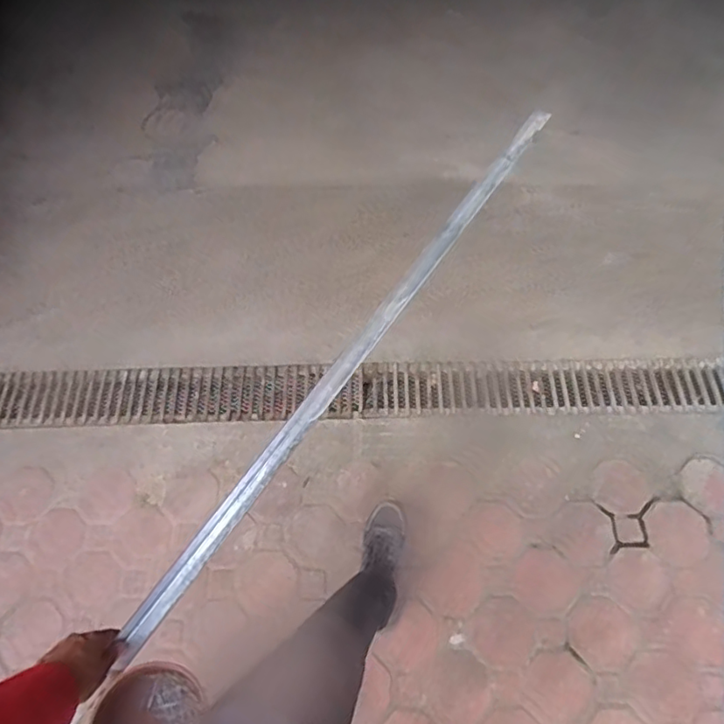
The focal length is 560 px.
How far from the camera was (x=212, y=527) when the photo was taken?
29.95 inches

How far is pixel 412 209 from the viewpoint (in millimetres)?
1997

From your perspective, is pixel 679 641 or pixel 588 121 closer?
pixel 679 641

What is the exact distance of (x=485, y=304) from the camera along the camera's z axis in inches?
70.21

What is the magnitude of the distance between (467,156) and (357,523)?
4.557 feet

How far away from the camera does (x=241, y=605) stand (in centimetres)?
140.5

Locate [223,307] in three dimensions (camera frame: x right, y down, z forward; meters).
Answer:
(-0.452, -0.178, 1.835)

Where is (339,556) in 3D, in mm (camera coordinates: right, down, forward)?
(-57, 497, 1437)

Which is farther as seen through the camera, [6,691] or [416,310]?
[416,310]

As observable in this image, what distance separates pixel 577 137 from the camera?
7.121 feet

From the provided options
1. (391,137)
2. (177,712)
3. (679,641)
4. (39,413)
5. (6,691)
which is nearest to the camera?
(6,691)

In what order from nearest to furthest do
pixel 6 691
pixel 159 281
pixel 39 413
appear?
pixel 6 691
pixel 39 413
pixel 159 281

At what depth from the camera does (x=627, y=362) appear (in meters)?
1.648

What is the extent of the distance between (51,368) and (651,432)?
178.8 cm

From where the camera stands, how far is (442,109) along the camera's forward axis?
7.253 ft

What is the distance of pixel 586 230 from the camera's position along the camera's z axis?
1931mm

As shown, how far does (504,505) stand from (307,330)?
794mm

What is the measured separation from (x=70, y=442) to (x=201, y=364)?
16.90 inches

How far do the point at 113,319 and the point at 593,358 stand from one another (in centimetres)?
151.1

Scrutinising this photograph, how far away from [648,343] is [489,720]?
3.646 ft

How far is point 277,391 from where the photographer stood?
1669mm

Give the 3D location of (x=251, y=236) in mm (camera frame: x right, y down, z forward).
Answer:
(-381, -433, 1940)

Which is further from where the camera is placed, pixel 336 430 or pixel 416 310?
pixel 416 310
